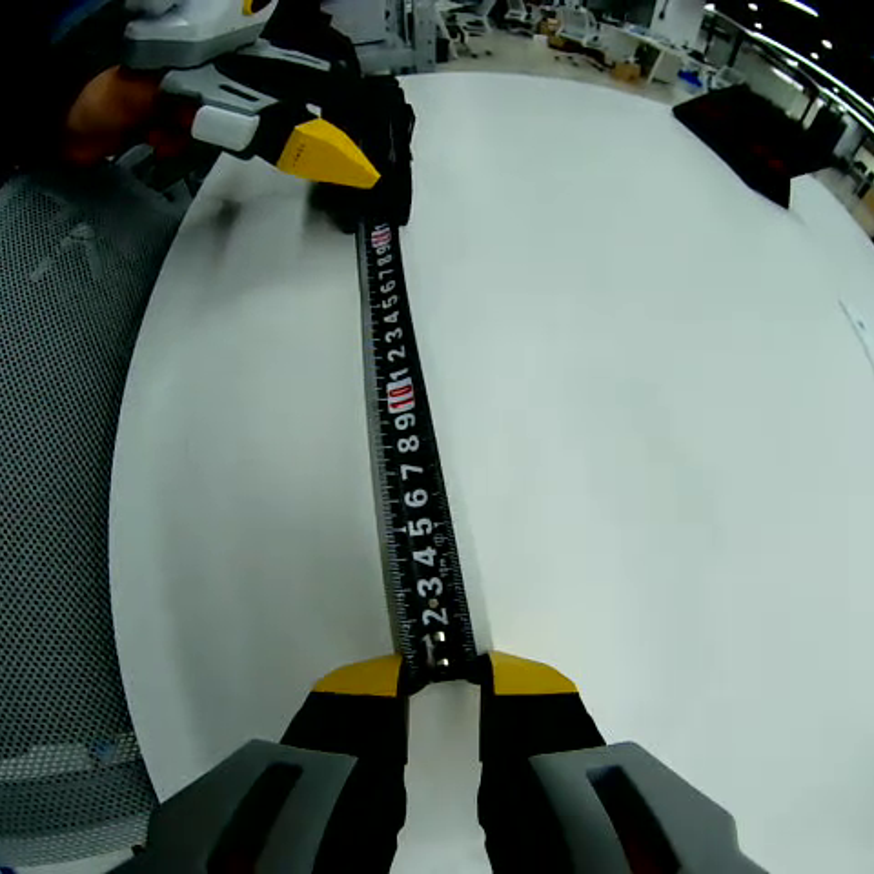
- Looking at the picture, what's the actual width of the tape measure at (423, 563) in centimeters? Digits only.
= 2.2
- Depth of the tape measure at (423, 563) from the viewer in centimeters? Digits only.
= 11.5
